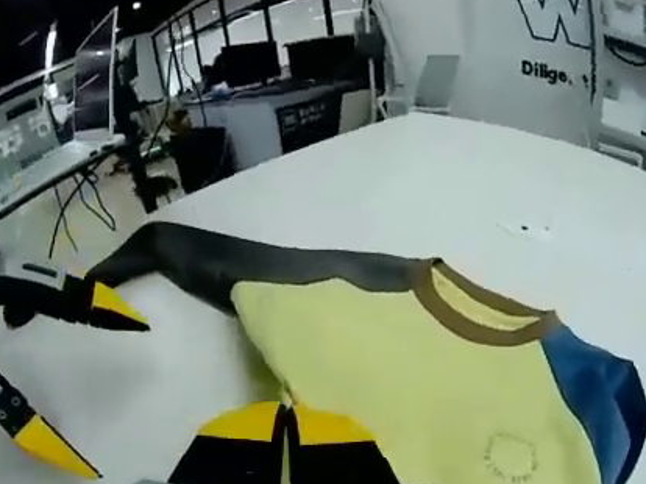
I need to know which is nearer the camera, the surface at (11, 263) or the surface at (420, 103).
the surface at (11, 263)
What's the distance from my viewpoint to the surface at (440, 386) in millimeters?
around 192 mm
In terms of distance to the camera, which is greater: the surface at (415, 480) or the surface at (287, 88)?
the surface at (287, 88)
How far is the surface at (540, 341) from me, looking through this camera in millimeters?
around 205 mm
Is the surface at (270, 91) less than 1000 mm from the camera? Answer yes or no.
no
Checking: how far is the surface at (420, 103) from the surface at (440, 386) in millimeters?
around 2162 mm
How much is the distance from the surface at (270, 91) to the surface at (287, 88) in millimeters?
around 130 mm
